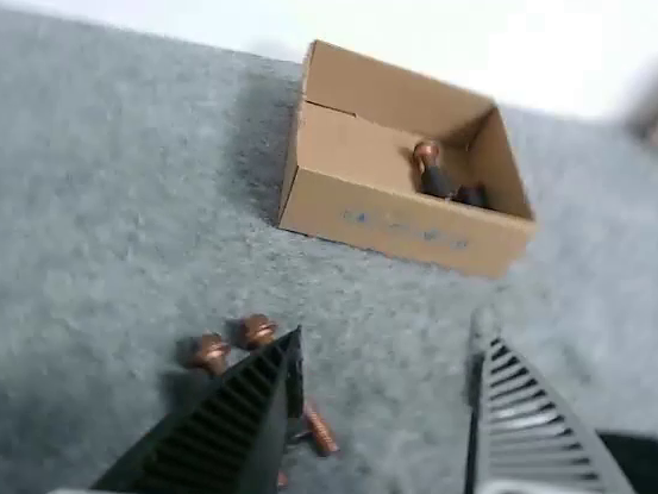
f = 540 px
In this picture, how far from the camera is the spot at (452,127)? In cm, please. Its depth is about 43.3 centimeters.
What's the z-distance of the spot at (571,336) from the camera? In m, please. Approximately 0.334 meters.
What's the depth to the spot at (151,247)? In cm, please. The depth is 28.6 centimeters.
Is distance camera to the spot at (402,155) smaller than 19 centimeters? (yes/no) No
